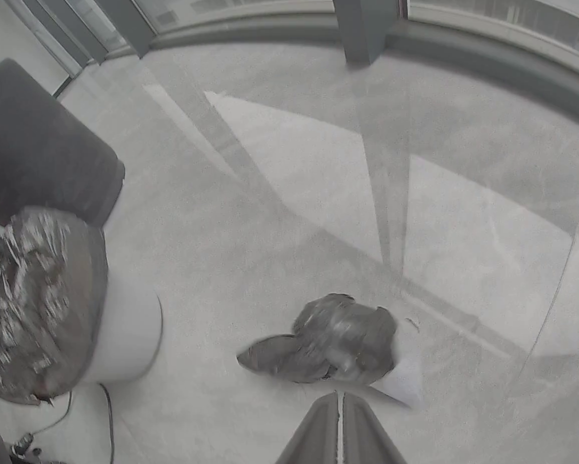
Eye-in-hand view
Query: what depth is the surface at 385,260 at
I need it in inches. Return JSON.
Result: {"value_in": 12.0}
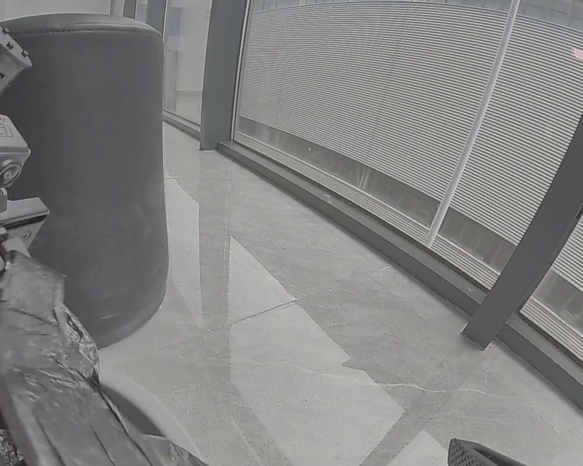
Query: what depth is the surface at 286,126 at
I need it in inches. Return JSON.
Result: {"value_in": 47.4}
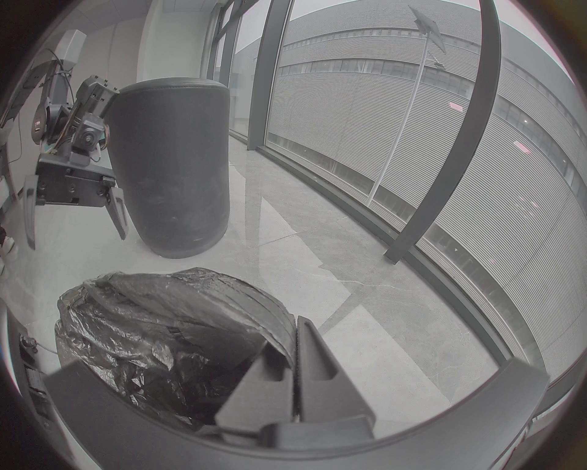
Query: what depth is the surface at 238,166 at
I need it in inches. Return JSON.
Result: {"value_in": 40.9}
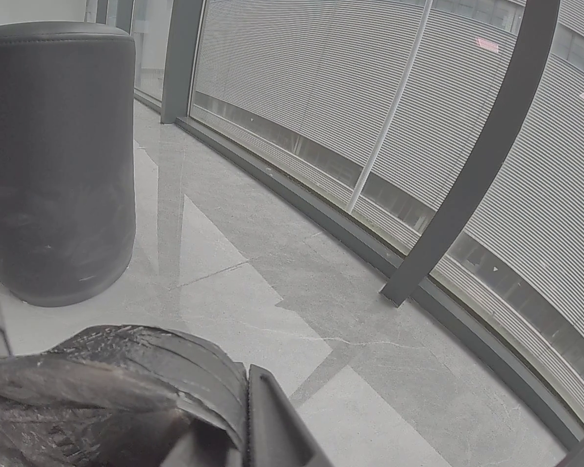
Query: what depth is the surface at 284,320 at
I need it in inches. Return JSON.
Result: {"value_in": 20.0}
